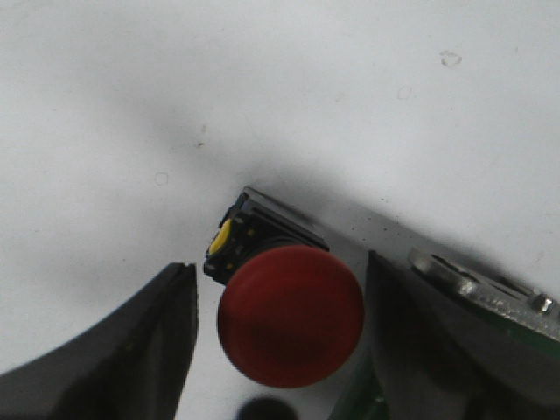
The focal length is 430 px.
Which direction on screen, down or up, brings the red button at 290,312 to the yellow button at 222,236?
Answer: Up.
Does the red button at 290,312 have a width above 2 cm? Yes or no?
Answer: Yes.
